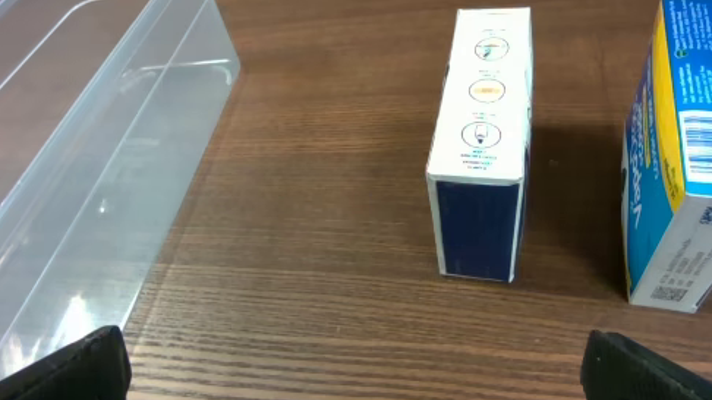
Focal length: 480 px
If the gripper picked up the blue box at column 702, row 198, would it bring it closer to the camera or farther from the camera to place it at the container at column 84, row 148? farther
To bring the container at column 84, row 148 to the blue box at column 702, row 198, should the robot move it toward the left or the right side of the image? right
